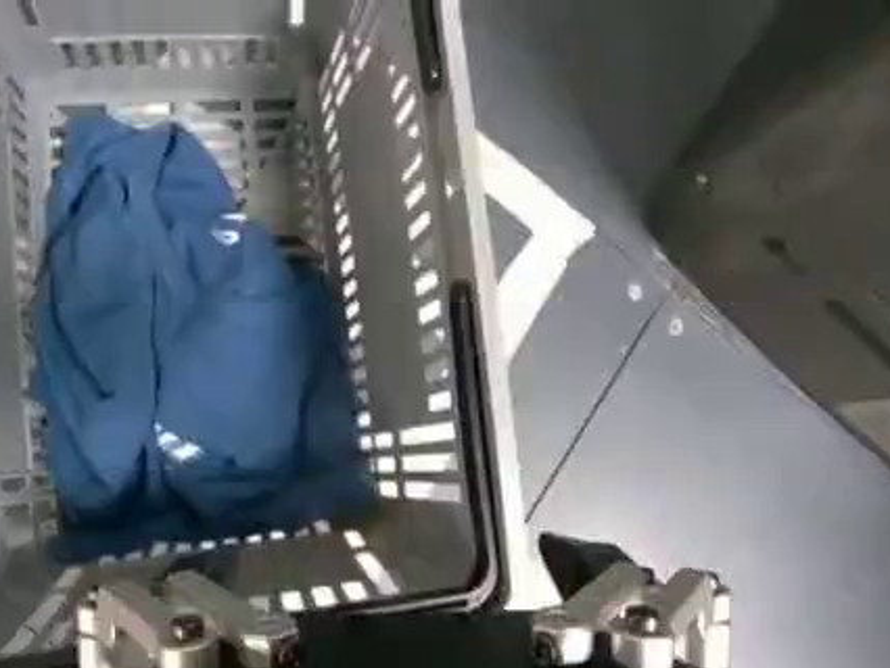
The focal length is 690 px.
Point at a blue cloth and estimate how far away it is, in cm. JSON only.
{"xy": [189, 335], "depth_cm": 48.6}
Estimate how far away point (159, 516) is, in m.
0.48
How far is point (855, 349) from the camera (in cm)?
52.9
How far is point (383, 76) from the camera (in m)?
0.40
